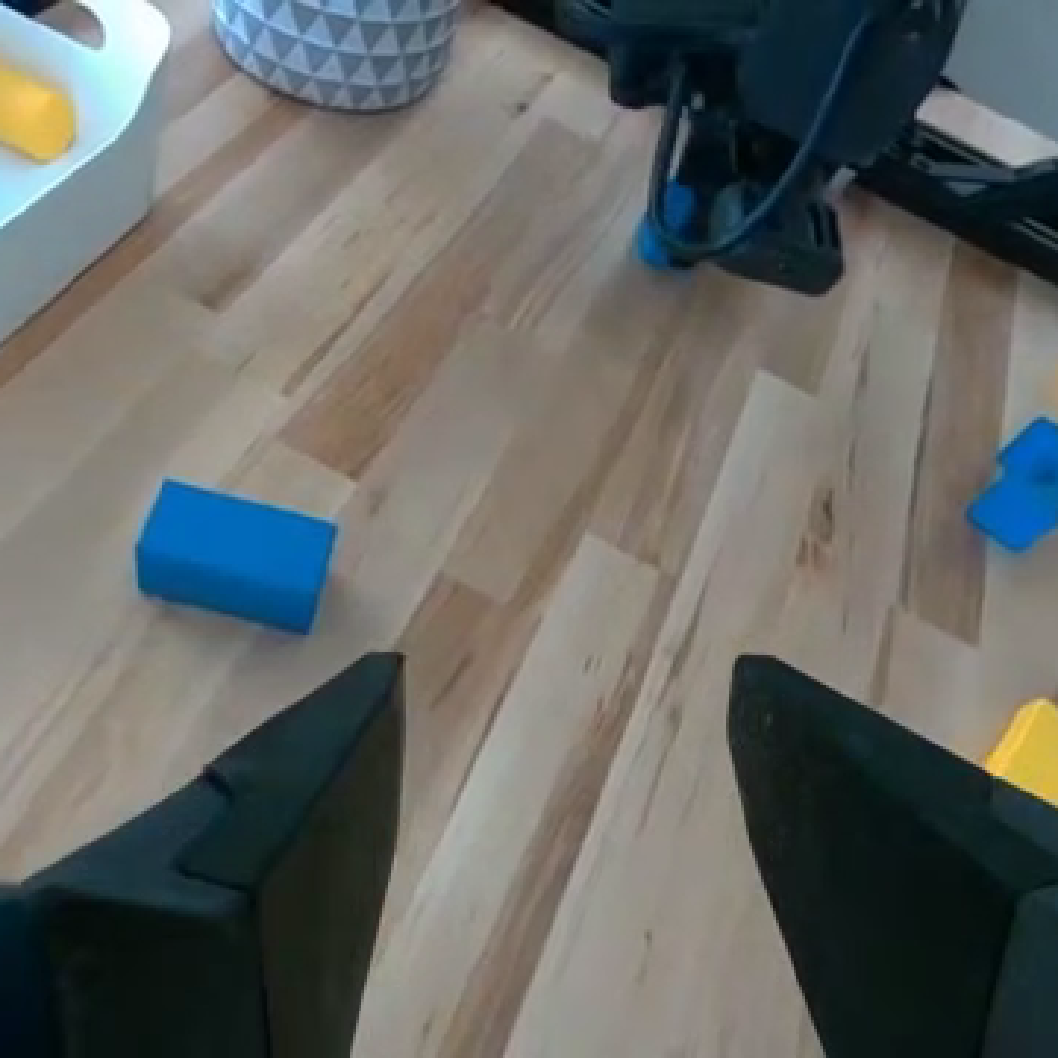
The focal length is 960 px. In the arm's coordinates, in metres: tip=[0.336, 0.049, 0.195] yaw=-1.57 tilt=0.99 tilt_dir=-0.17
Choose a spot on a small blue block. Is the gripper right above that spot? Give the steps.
Small blue block: at (233, 553)
Where the gripper would land: (356, 1014)
Gap right in the image ≈ -0.056 m
Gap up in the image ≈ 0.130 m
Image right, in the arm's axes = (cos(yaw), sin(yaw)) = (cos(-1.57), sin(-1.57)) = (0.001, -1.000)
Image up, in the arm's axes = (-sin(yaw), cos(yaw)) = (1.000, 0.001)
Move = gap right × image right + gap up × image up = -0.056 × (0.001, -1.000) + 0.130 × (1.000, 0.001) = (0.130, 0.056) m
Target = tip + move = (0.336, 0.049) + (0.130, 0.056) = (0.466, 0.105) m
Length of the move = √(0.130² + 0.056²) = 0.142 m
Lined up (within 0.02 m)? 0.142 ≥ 0.02, so no
